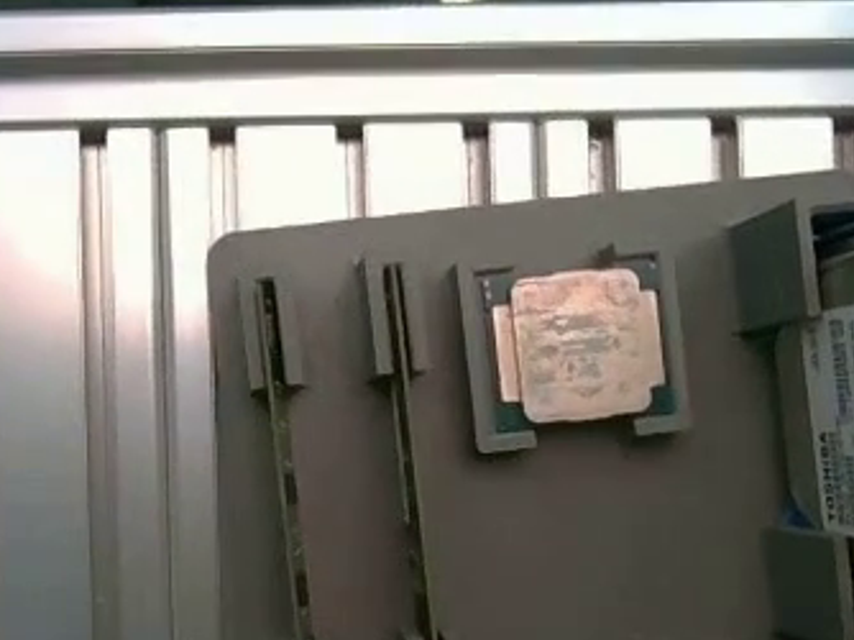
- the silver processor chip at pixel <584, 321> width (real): 4 centimeters.
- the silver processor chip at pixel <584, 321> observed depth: 30 centimeters.
